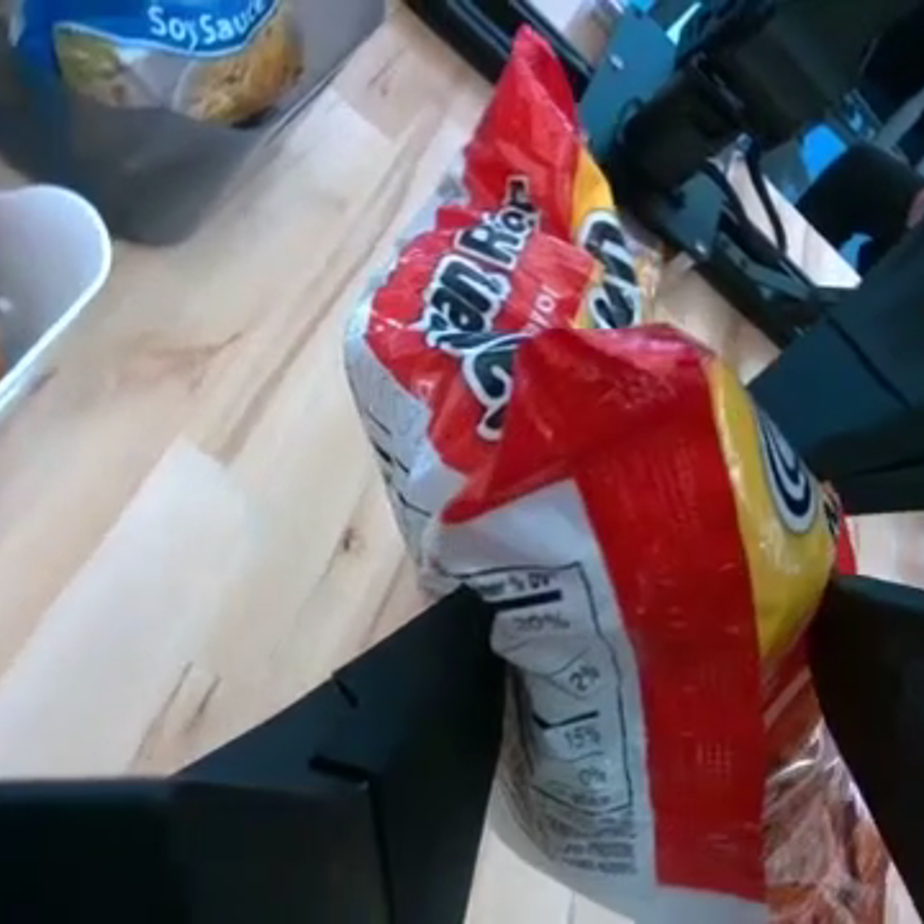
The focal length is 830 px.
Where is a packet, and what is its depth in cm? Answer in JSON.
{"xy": [604, 491], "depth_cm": 8.6}
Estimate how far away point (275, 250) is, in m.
0.363
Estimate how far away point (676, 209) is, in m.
0.537
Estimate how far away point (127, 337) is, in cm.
30.3
